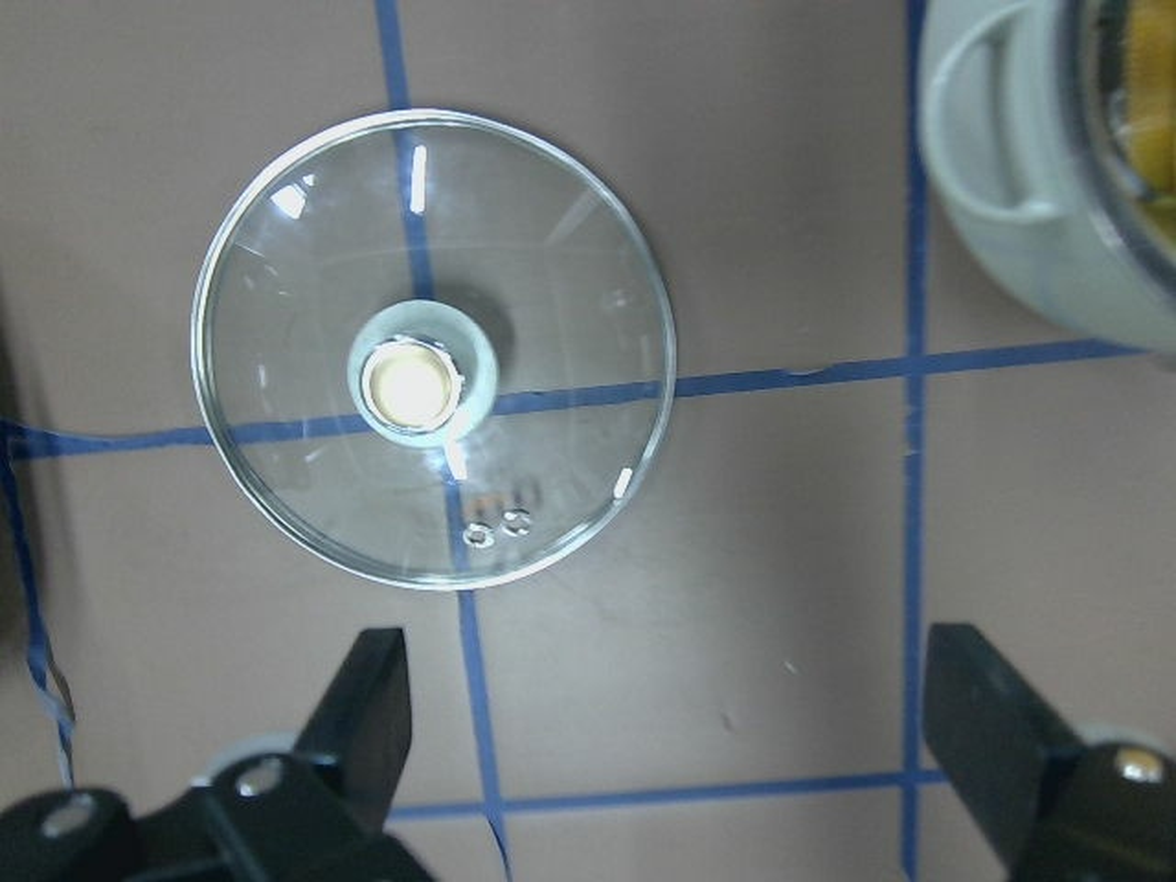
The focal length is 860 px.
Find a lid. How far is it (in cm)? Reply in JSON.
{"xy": [434, 326], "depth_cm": 38.7}
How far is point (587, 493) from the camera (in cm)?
44.9
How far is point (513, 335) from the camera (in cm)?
42.9
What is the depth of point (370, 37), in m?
0.396
